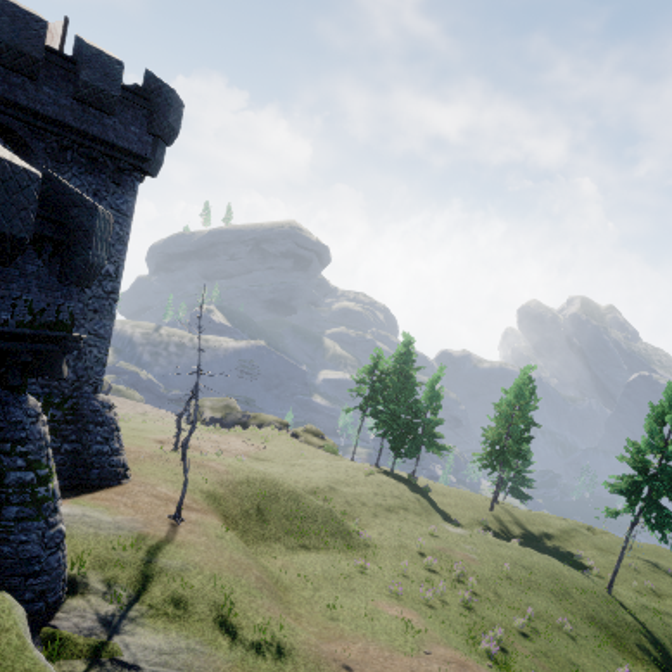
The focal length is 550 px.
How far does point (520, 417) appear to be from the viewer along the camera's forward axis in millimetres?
48781

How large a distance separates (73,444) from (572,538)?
41333mm

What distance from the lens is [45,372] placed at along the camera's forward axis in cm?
1340

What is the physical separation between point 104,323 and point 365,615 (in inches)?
598

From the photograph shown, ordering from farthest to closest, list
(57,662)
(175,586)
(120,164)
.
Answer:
(120,164) > (175,586) > (57,662)

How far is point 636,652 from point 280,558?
18885 mm

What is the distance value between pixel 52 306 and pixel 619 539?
2074 inches

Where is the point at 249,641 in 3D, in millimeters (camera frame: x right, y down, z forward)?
(-2264, 8098, 13753)

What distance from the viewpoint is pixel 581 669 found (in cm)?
2017

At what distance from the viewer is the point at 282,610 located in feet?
54.3

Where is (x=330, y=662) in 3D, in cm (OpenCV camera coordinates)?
(-13, 878, 1381)

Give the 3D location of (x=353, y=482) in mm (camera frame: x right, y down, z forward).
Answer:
(1281, 10589, 38089)

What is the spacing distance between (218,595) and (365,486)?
23.3 m

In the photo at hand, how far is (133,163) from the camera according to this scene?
22.6 metres

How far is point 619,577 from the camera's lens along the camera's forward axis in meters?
37.4

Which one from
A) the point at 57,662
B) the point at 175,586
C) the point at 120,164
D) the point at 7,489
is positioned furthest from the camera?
the point at 120,164

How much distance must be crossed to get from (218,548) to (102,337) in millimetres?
9934

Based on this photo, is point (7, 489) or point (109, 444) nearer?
point (7, 489)

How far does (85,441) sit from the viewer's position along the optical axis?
22.0m

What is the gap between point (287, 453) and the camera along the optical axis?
5126 cm

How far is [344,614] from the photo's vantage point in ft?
58.4

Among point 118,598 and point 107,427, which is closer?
point 118,598

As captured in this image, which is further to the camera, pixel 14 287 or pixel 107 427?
pixel 107 427
